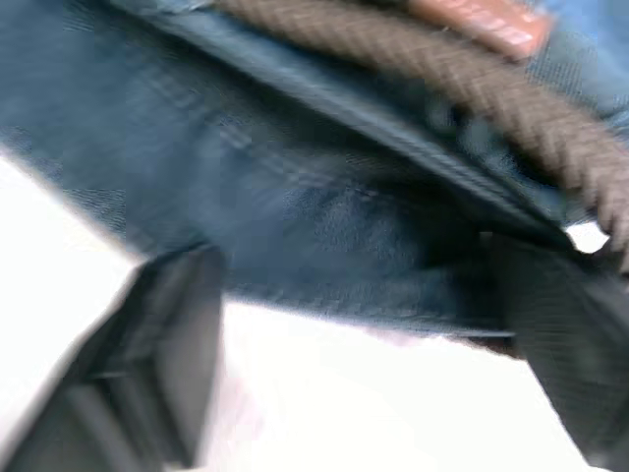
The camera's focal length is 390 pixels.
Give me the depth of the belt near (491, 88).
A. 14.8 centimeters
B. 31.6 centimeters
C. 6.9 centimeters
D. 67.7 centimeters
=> C.
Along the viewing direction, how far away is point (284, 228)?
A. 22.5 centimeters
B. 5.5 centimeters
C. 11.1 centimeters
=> C.
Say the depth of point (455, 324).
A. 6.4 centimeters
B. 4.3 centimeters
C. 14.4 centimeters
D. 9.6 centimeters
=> D.
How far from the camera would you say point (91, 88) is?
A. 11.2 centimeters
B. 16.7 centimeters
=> A.
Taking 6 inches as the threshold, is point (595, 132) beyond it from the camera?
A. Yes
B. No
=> B.
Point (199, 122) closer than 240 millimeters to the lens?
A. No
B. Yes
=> B.
